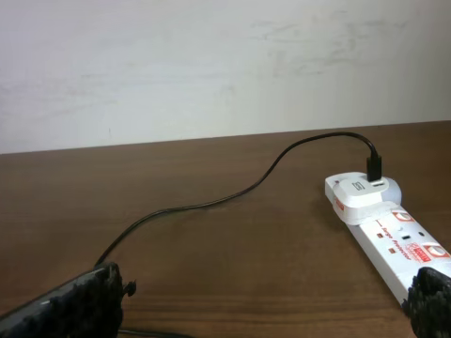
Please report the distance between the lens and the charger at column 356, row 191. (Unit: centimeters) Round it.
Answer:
32
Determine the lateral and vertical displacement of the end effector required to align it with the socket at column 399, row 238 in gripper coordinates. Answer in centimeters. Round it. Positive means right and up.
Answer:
(13, -12)
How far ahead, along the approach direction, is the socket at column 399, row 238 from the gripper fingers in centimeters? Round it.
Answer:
17
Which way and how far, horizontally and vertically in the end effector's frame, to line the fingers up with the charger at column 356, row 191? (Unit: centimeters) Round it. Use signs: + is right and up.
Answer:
(9, -9)
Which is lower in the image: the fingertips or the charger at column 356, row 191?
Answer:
the fingertips
